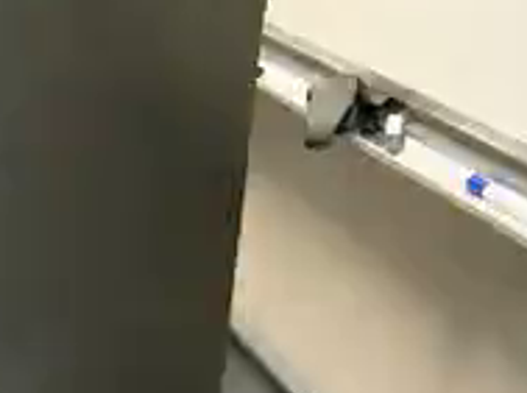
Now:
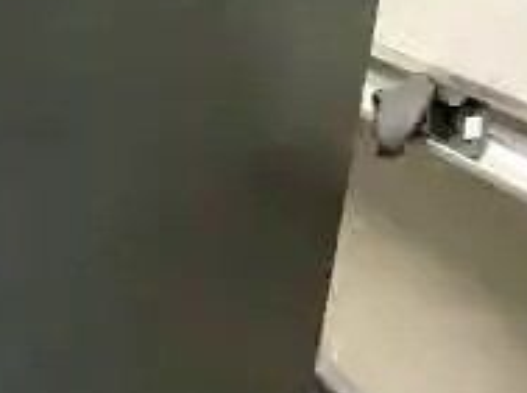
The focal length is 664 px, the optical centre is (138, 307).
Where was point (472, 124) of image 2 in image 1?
[393, 121]
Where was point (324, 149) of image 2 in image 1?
[220, 122]
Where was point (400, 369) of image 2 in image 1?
[338, 358]
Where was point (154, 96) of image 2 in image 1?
[39, 53]
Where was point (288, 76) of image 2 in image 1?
[175, 51]
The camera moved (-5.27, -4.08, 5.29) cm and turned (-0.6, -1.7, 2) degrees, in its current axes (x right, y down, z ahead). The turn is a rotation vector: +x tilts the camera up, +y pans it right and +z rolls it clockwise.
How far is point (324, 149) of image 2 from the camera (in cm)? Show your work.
Match in image 1: (220, 122)
Lens distortion: small
With the camera's turn undone = (220, 122) rotated by (0.6, 1.7, -2) degrees = (234, 111)
Parallax in x = 234 - 324 = -90 px
Pixels from centre = 234 - 138 = 96 px
Depth = (focal length * move right - pixels from centre * move ahead) / parallax = (664 * (-5.27) - 96 * 5.29) / (-90) = (-3499.28 - 507.84) / (-90) = -4007.12 / (-90) = 44.5 cm
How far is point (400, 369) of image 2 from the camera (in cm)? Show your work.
Match in image 1: (338, 358)
Lens distortion: small
With the camera's turn undone = (338, 358) rotated by (0.6, 1.7, -2) degrees = (361, 344)
Parallax in x = 361 - 400 = -39 px
Pixels from centre = 361 - 138 = 223 px
Depth = (focal length * move right - pixels from centre * move ahead) / parallax = (664 * (-5.27) - 223 * 5.29) / (-39) = (-3499.28 - 1179.67) / (-39) = -4678.95 / (-39) = 120.0 cm
